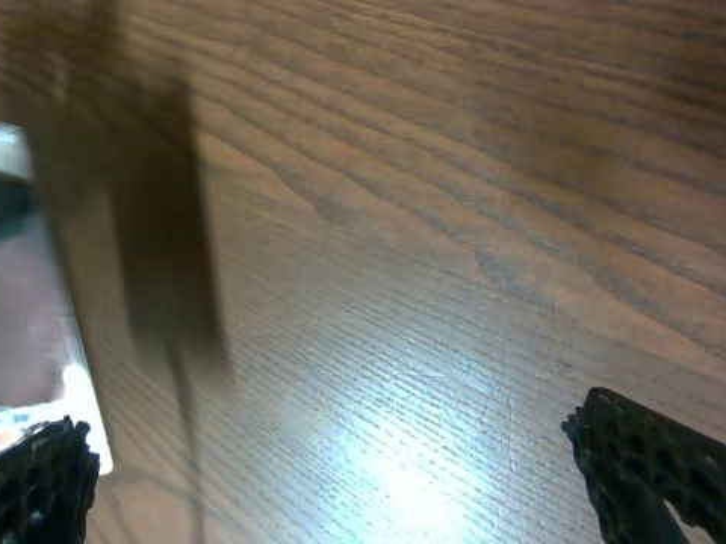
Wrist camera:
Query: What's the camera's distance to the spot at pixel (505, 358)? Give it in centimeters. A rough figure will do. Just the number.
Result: 21
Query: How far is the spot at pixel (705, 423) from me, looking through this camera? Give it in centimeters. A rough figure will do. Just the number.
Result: 18
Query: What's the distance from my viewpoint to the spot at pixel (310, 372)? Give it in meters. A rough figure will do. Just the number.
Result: 0.24
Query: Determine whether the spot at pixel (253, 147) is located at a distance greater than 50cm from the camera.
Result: No
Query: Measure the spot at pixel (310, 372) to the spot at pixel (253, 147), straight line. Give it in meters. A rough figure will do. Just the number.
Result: 0.12
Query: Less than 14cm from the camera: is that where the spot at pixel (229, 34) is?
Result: No
